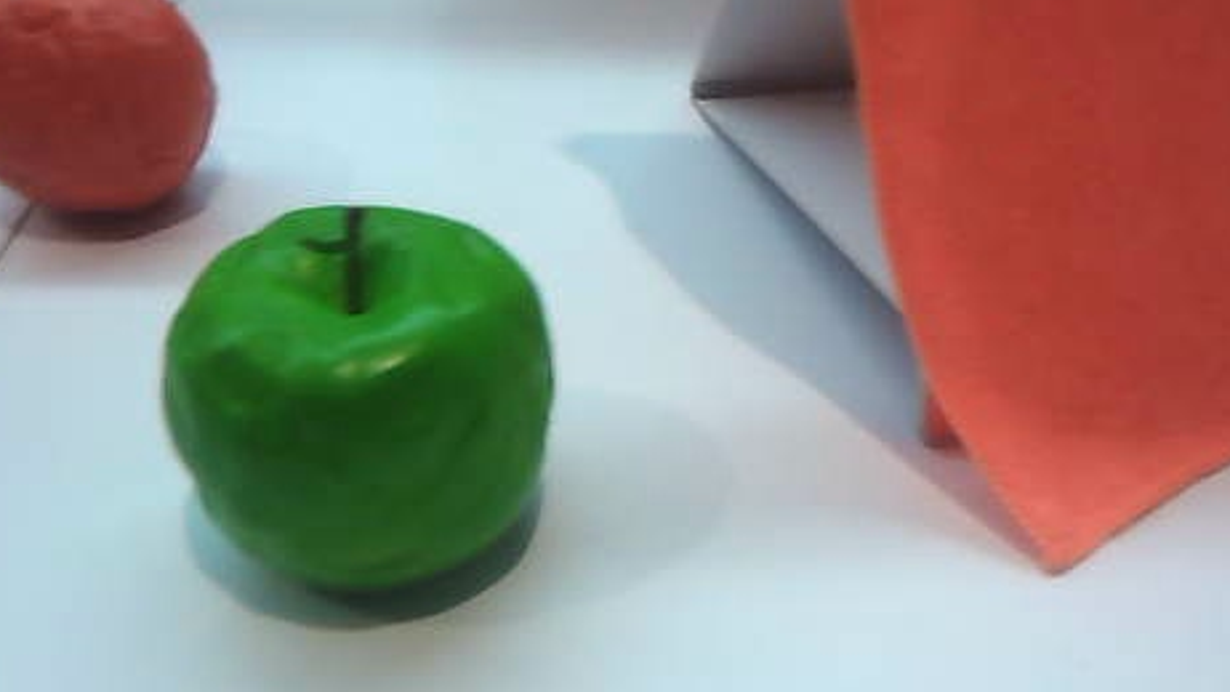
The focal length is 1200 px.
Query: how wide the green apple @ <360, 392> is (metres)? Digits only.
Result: 0.076
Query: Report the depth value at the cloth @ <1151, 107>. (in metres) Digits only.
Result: 0.289
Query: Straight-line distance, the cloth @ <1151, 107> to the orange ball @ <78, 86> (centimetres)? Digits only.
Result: 28.5
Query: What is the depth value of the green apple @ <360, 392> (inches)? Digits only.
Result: 8.9
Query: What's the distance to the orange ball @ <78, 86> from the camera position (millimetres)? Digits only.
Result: 340
